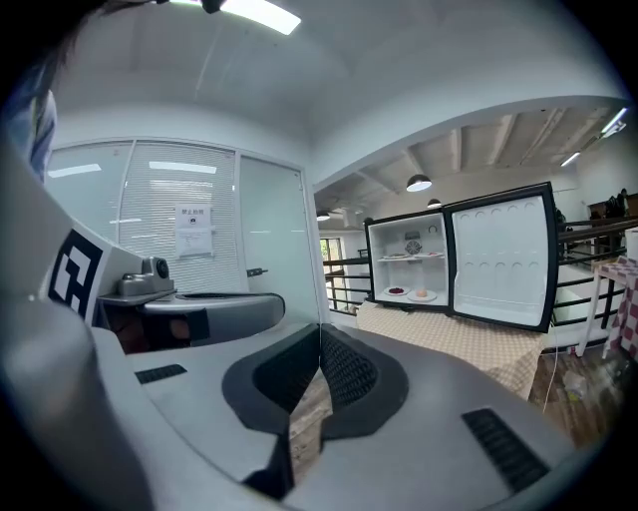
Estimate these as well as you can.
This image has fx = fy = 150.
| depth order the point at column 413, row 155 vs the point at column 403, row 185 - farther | the point at column 403, row 185 |
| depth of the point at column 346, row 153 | 169 centimeters |
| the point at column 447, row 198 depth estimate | 327 centimeters |
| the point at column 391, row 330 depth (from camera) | 57 centimeters |
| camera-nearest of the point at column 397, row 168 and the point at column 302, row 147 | the point at column 302, row 147 |
